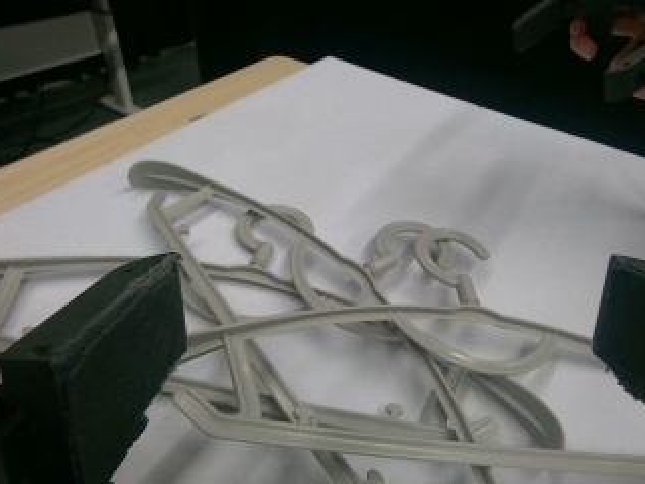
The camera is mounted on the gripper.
Operator: Guess how far the spot at pixel (418, 69) is from the lens. I need it in inches. Roughly is fine.
Robot: 39 inches
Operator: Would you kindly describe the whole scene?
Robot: Several light grey plastic clothes hangers lie tangled together on a white surface over a wooden table. Dark gripper jaws reach in from the left and right edges, and the background is mostly dark. Part of a hand near another dark gripper-like object shows at the top right.
Operator: Tell me the distance from the viewpoint to the spot at pixel (527, 422). I need it in inches. Roughly is fine.
Robot: 10 inches
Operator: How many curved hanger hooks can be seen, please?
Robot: There are three curved hanger hooks in view.
Operator: Give me the depth of the straight shoulder bar near (408, 440). I need it in inches. Roughly is fine.
Robot: 9 inches
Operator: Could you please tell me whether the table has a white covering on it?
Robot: Yes, a white sheet covers most of the tabletop.
